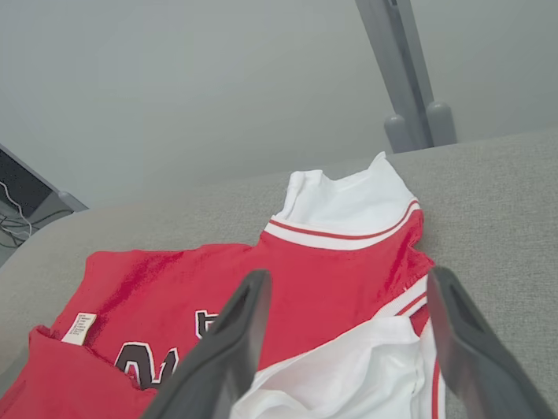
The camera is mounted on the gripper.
Can you tell me whether pixel (x=105, y=350) or pixel (x=32, y=133) is closer to the camera?
pixel (x=105, y=350)
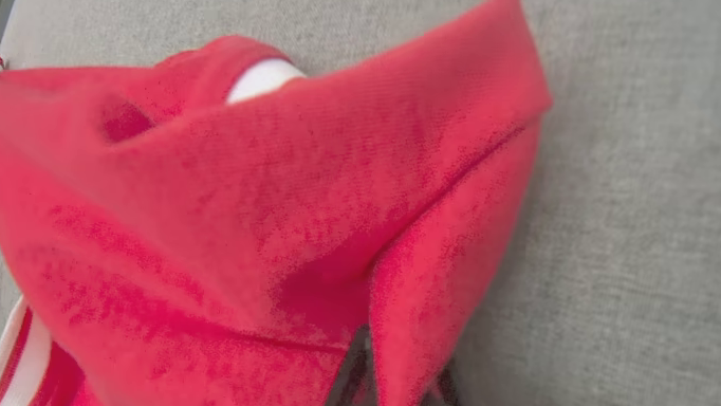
Can you tell me whether pixel (x=359, y=377) or pixel (x=158, y=358) is closer to the camera?
pixel (x=359, y=377)
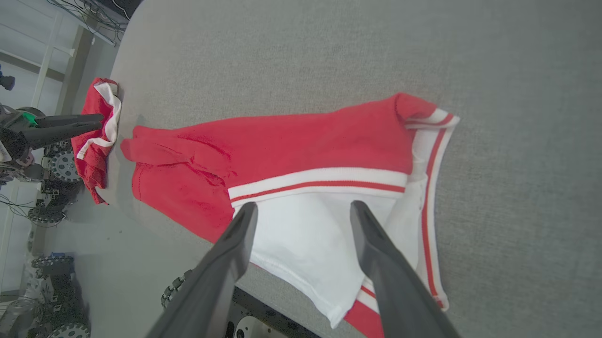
Can you tell me whether pixel (x=491, y=219) or pixel (x=254, y=285) is closer to the camera?
pixel (x=491, y=219)
